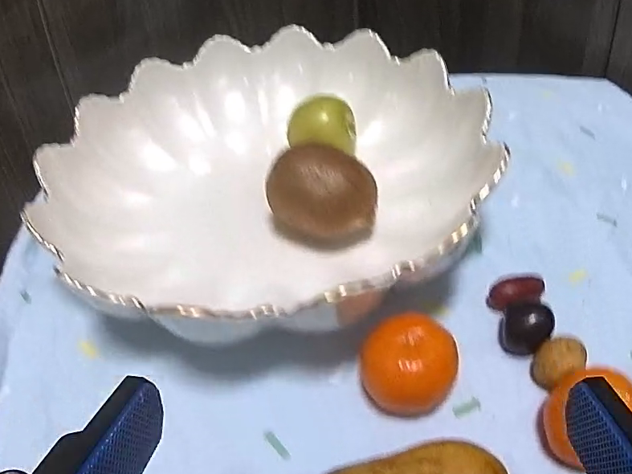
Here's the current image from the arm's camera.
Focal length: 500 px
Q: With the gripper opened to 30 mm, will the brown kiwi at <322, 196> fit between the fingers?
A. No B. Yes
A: A.
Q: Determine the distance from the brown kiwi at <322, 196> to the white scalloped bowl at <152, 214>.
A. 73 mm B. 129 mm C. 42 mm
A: B.
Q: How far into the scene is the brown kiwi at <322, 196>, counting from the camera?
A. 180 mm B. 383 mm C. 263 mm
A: C.
